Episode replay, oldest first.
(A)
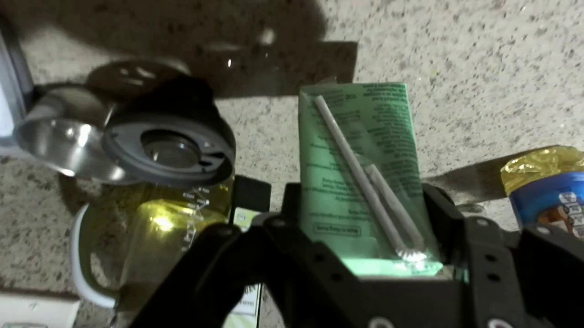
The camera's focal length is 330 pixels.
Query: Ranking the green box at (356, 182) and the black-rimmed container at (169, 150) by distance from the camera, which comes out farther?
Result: The black-rimmed container
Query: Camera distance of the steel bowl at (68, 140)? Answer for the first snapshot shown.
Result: Roughly 11.7 inches
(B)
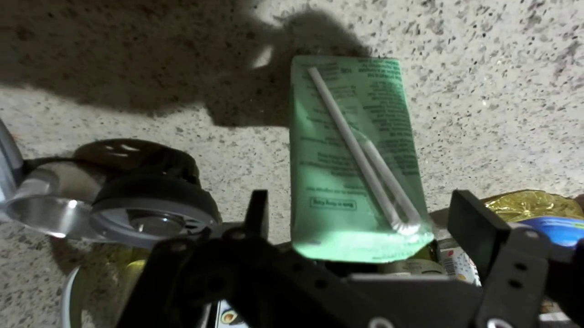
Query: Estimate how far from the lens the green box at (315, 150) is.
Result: Roughly 6.2 inches
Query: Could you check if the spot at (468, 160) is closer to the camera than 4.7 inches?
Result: No
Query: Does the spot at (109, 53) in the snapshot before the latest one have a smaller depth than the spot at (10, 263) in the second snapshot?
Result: Yes
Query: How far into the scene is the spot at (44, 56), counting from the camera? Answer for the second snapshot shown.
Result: Roughly 7.7 inches
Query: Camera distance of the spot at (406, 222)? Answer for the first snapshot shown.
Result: Roughly 5.4 inches
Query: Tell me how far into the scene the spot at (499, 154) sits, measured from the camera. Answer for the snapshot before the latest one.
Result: Roughly 13.3 inches
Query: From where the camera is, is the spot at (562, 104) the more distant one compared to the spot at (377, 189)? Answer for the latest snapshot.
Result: Yes
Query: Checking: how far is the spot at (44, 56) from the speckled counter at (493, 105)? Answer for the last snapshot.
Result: Roughly 11.1 inches
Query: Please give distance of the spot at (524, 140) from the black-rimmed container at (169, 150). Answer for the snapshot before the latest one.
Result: Roughly 12.3 inches
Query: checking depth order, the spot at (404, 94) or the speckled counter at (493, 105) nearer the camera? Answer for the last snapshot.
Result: The spot at (404, 94)
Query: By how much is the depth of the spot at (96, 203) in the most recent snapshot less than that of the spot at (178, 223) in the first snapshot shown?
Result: 3.6 inches
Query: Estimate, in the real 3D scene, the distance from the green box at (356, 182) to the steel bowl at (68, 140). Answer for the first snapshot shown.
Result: Roughly 10.7 inches
